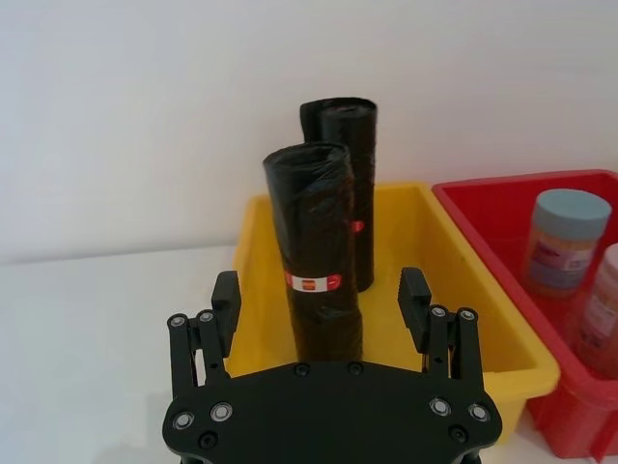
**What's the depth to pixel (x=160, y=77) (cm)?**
32.7

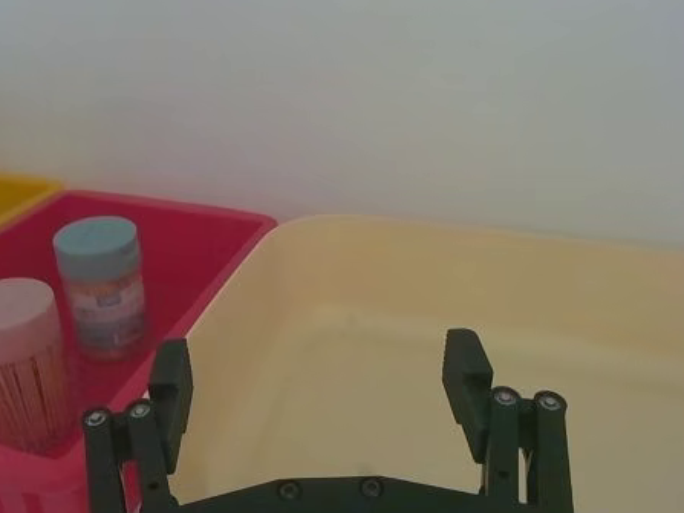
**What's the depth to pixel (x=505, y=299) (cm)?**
40.2

